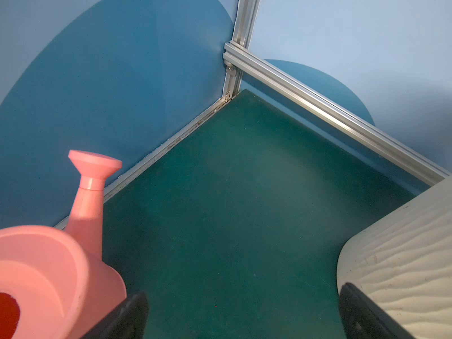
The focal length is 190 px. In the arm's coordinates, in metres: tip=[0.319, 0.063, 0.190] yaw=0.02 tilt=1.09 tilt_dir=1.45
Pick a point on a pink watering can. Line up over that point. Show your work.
Pink watering can: at (47, 288)
Where the gripper would land: (199, 315)
Offset right in the image ≈ -0.113 m
Offset up in the image ≈ 0.009 m
Image right, in the arm's axes = (cos(yaw), sin(yaw)) = (cos(0.02), sin(0.02)) = (1.000, 0.020)
Image up, in the arm's axes = (-sin(yaw), cos(yaw)) = (-0.020, 1.000)
Move = offset right × image right + offset up × image up = -0.113 × (1.000, 0.020) + 0.009 × (-0.020, 1.000) = (-0.113, 0.007) m
Goal = tip + move = (0.319, 0.063) + (-0.113, 0.007) = (0.206, 0.070) m
Length of the move = √((-0.113)² + 0.007²) = 0.113 m
Lined up already (within 0.02 m)? 0.113 ≥ 0.02, so no
